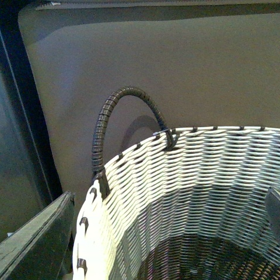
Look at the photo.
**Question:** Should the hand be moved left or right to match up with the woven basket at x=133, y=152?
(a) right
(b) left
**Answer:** b

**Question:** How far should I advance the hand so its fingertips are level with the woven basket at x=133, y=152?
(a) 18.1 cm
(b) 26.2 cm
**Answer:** a

